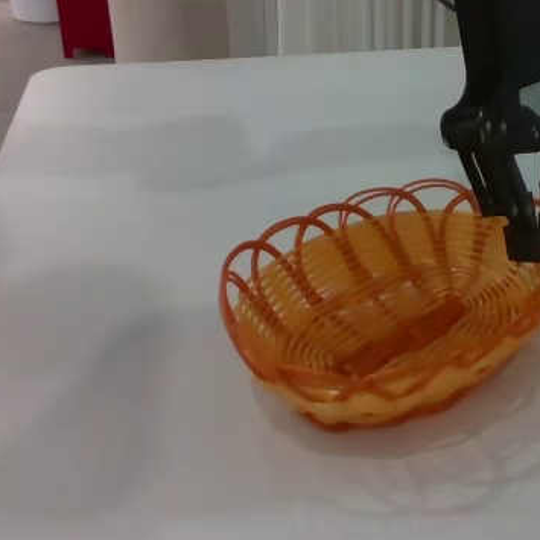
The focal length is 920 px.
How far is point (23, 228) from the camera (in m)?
0.537
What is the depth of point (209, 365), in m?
0.416
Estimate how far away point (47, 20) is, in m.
3.212
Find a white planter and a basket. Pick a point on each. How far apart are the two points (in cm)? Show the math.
White planter: pixel (168, 12), depth ≈ 242.5 cm
Basket: pixel (370, 317), depth ≈ 44.6 cm
Offset in the image plane ≈ 77.1 cm
Depth offset = 242.5 - 44.6 = 197.9 cm
Distance = √(offset in the image plane² + depth offset²) = √(77.1² + 197.9²) = 212.4 cm
